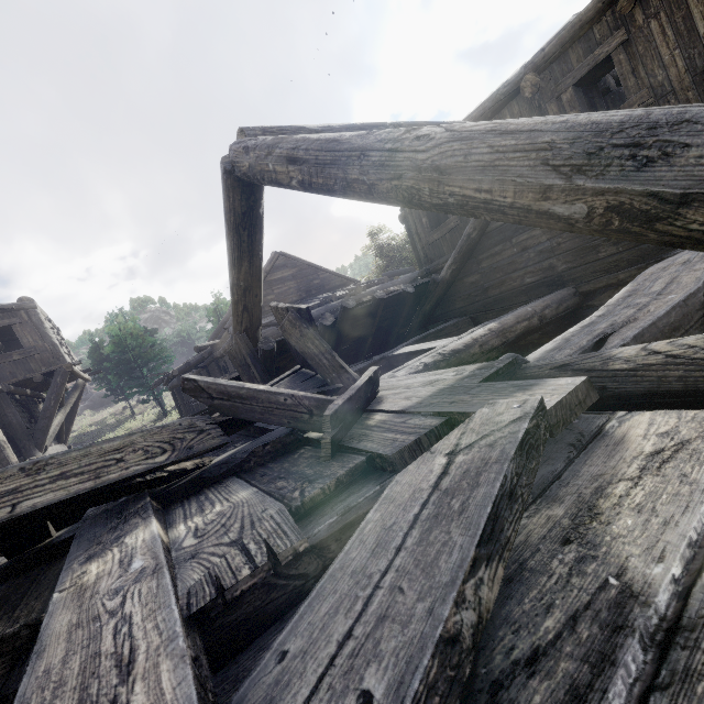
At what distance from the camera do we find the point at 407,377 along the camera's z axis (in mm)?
2879

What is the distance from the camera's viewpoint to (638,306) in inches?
103

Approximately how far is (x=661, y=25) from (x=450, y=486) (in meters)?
9.09

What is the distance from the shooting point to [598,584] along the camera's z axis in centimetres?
79

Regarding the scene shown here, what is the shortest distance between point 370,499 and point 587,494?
2.34ft

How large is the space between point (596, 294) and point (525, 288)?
1221mm

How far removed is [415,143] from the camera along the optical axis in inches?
71.4

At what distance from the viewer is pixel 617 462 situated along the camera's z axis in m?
1.16

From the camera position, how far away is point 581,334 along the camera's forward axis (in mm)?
2475

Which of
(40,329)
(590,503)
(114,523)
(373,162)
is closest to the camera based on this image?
(590,503)

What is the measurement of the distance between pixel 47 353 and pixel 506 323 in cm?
1638

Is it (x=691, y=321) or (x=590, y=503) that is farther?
(x=691, y=321)

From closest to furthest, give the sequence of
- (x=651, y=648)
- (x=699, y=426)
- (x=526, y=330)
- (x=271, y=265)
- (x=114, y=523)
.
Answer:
(x=651, y=648) → (x=699, y=426) → (x=114, y=523) → (x=526, y=330) → (x=271, y=265)

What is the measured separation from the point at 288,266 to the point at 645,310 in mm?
18234

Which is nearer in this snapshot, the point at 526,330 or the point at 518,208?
the point at 518,208

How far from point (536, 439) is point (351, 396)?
0.98 metres

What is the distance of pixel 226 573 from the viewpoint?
1001 mm

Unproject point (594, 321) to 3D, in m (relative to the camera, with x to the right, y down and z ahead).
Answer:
(1.87, -0.23, 2.71)

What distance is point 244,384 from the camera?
6.92 feet

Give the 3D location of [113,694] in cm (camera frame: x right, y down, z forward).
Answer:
(-49, 70, 72)

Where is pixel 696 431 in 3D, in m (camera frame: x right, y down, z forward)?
(1.13, 0.26, 1.16)

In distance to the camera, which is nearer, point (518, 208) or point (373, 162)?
point (518, 208)

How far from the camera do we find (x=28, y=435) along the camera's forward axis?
12.8 meters
